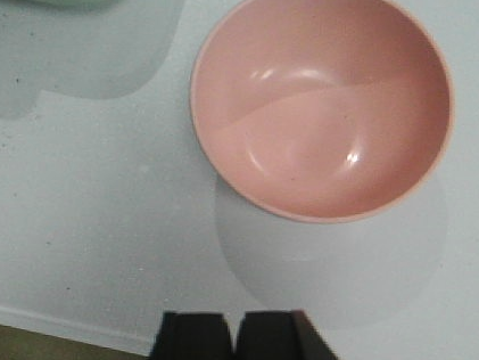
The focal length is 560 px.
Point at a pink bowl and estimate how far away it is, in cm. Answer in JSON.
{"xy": [322, 99], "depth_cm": 33.4}
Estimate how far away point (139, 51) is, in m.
0.358
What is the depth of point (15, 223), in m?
0.327
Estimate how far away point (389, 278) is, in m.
0.319
